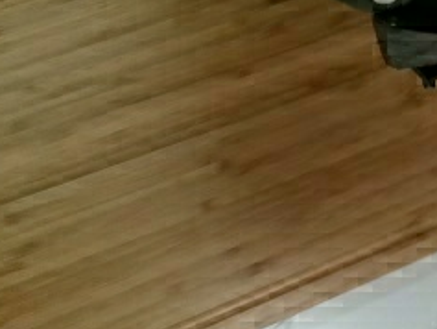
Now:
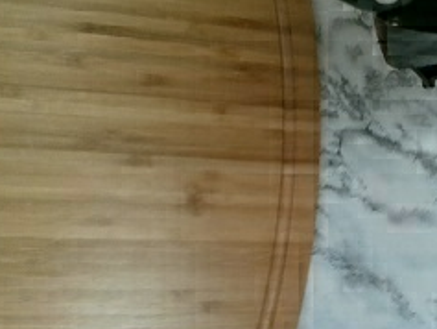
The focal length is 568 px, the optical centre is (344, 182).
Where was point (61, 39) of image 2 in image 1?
[259, 17]
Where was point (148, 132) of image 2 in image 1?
[354, 58]
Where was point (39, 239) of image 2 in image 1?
[318, 169]
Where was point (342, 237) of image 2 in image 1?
out of view
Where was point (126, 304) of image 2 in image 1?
[403, 192]
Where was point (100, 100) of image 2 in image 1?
[308, 50]
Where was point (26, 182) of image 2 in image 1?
[288, 131]
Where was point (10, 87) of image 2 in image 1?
[242, 68]
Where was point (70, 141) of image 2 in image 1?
[303, 88]
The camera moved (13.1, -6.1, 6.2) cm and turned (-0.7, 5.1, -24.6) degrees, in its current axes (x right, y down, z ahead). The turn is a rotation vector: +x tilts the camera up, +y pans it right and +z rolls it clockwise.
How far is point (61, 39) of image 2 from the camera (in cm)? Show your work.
Match in image 1: (259, 17)
Lens distortion: small
Without the rotation = (259, 17) rotated by (0.7, -5.1, 24.6) degrees = (287, -24)
Shift in x = 287 − 61 = 226 px
Pixels from centre = 287 − 344 = -57 px
Depth = (focal length × move right − pixels from centre × move ahead) / shift = (568 × 13.1 − (-57) × 6.2) / 226 = (7440.8 − (-353.4)) / 226 = 7794.2 / 226 = 34.5 cm
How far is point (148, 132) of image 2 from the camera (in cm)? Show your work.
Match in image 1: (354, 58)
Lens distortion: small
Without the rotation = (354, 58) rotated by (0.7, -5.1, 24.6) degrees = (357, 56)
Shift in x = 357 − 148 = 209 px
Pixels from centre = 357 − 344 = 13 px
Depth = (focal length × move right − pixels from centre × move ahead) / shift = (568 × 13.1 − 13 × 6.2) / 209 = (7440.8 − 80.6) / 209 = 7360.2 / 209 = 35.2 cm
